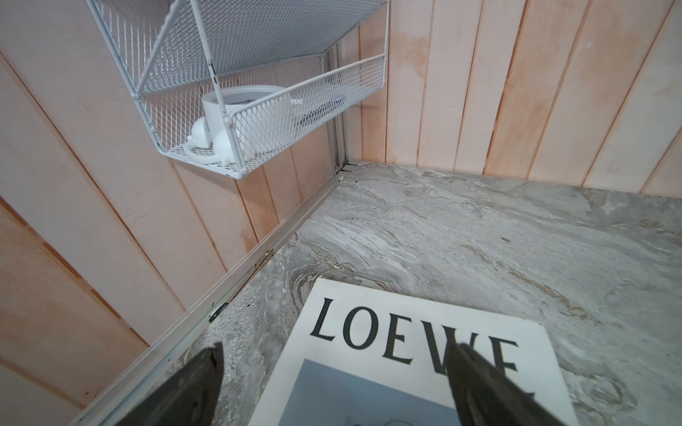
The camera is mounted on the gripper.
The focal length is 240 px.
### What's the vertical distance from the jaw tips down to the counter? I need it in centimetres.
I'd estimate 11.2 cm.

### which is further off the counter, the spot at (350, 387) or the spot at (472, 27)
The spot at (472, 27) is higher.

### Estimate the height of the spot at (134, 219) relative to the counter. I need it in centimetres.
Its height is 8.2 cm.

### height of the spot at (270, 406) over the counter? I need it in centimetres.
Its height is 4.6 cm.

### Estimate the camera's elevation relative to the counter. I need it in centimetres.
The camera is at 20.9 cm.

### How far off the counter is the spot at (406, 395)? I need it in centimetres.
Its height is 4.6 cm.

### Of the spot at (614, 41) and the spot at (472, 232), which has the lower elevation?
The spot at (472, 232) is lower.

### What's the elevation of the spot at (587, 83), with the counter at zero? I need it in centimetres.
It's 10.8 cm up.

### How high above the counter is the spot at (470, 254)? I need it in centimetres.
It's 0.0 cm up.

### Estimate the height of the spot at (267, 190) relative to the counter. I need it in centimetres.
Its height is 1.9 cm.

